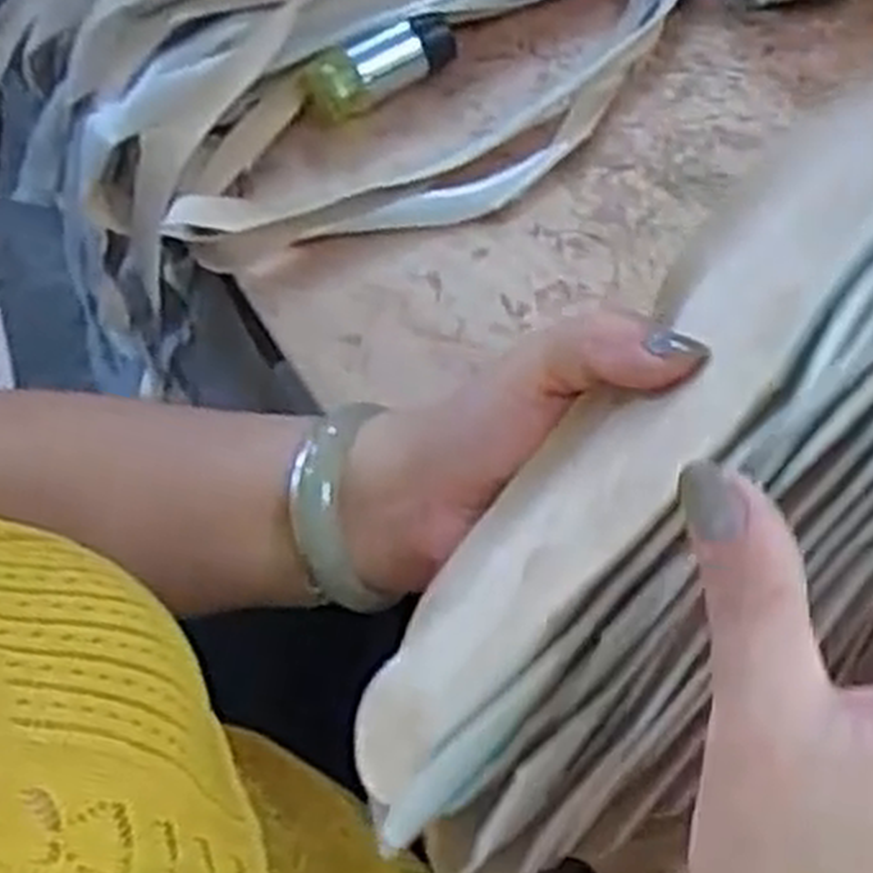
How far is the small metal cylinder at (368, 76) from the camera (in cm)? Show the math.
Opposite edges: (304, 100), (455, 36)
Actual size ≈ 8.5 cm
Size in the image = √((455 − 304)² + (100 − 36)²) = 164 px
Focal length ≈ 1210 px
Depth = focal length × actual size ÷ size in the image = 1210 × 8.5 ÷ 164 = 62.7 cm
